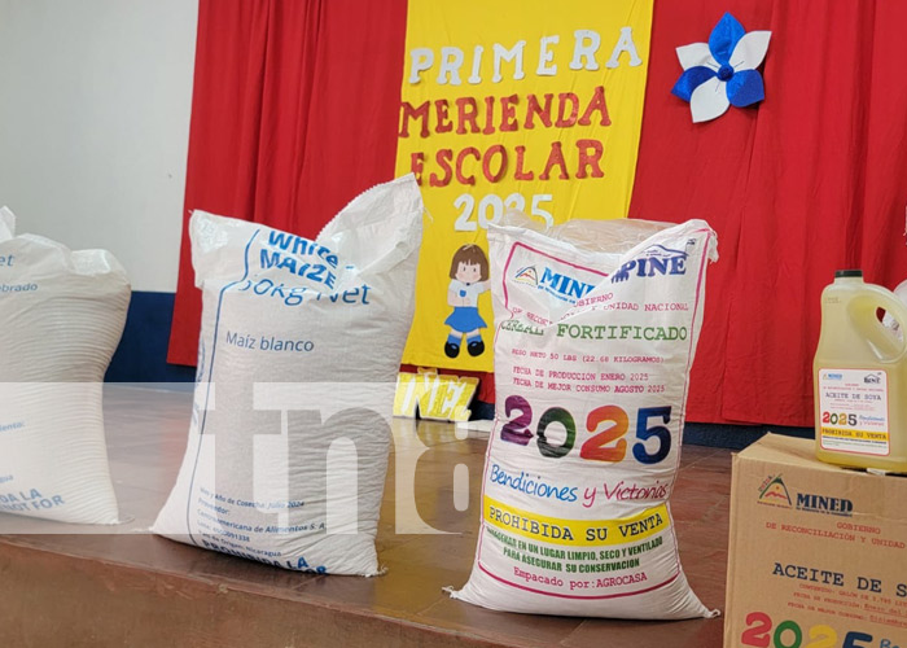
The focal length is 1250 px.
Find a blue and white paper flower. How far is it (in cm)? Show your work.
Position in the image: (722, 70)
Edges: (691, 112), (753, 31)
Span in the image = sqrt((753 - 691)^2 + (112 - 31)^2) = 102 px
Actual span ≈ 32.0 cm
Depth = focal length * actual span / span in the image = 1250 * 32.0 / 102 = 392.2 cm
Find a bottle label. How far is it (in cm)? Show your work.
Position in the image: (854, 411)
Edges: (844, 370), (863, 454)
Span in the image = sqrt((863 - 844)^2 + (454 - 370)^2) = 86 px
Actual span ≈ 11.5 cm
Depth = focal length * actual span / span in the image = 1250 * 11.5 / 86 = 167.2 cm
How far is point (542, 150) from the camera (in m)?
4.354
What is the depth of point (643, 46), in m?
4.110
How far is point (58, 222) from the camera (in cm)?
578.9
